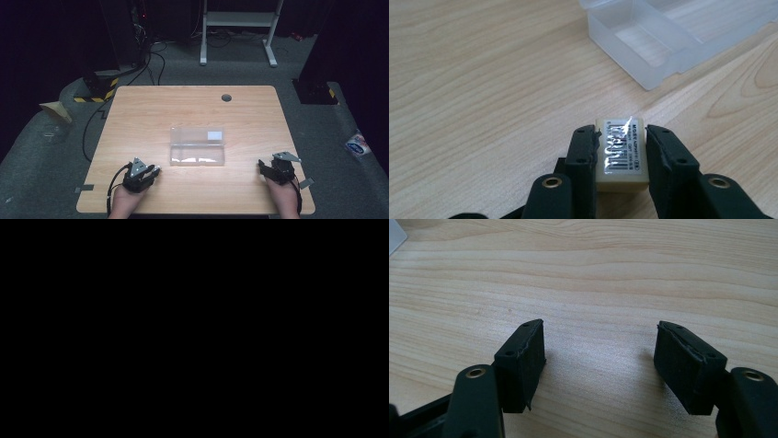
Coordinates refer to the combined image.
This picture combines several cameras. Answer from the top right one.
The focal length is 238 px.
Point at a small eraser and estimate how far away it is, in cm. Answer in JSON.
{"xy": [621, 154], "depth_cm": 9.2}
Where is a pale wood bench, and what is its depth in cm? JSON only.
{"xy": [465, 82], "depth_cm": 15.4}
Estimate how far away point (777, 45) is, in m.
0.18
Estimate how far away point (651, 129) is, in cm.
9.5
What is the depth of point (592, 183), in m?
0.08
